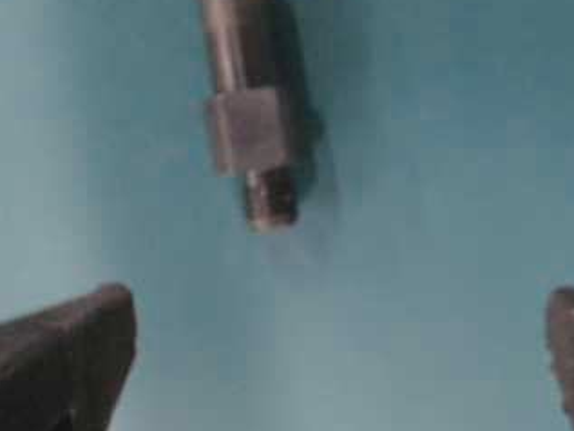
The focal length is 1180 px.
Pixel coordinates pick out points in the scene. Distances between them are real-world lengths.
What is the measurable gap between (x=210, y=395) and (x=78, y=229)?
4.4cm

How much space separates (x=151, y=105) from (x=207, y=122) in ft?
0.061

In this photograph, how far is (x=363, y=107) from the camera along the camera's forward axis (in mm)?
236

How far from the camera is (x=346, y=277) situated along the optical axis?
240 mm

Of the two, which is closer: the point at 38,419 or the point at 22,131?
the point at 38,419

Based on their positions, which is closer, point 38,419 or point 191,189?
point 38,419

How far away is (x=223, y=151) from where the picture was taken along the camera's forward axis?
0.730 ft

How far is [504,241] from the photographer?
238 mm

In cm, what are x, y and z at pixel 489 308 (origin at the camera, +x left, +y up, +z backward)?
(-4.2, -1.9, -24.0)

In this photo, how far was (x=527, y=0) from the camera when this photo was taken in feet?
0.759

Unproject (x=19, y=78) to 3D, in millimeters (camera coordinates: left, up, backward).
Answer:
(53, 27, -239)

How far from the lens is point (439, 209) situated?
23.8cm

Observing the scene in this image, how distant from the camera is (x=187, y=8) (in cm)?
23.5

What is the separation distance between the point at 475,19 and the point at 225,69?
0.166ft

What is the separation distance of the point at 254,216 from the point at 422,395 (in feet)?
0.173

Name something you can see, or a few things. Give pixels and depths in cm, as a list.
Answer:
- shaft [247,55]: 22.2 cm

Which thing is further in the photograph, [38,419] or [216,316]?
[216,316]

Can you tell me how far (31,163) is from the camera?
24.1cm
